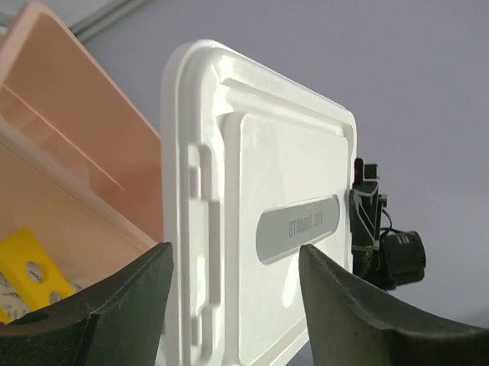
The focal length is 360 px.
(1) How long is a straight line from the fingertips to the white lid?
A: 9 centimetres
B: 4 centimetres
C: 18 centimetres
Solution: A
